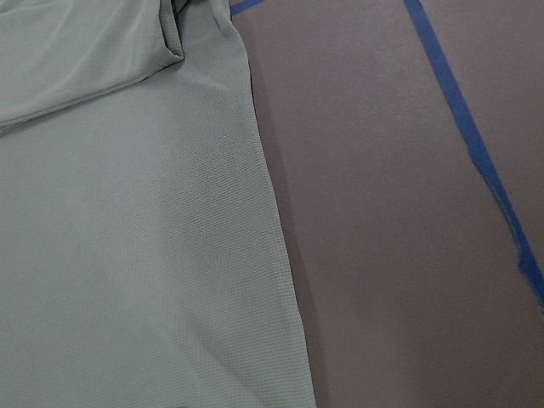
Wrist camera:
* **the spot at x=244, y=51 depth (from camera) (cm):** 31.5
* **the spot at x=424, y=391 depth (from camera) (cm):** 21.1
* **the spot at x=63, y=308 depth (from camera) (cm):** 30.2
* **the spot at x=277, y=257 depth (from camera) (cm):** 25.8
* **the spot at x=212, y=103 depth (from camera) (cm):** 31.2
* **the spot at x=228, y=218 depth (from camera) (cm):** 27.9
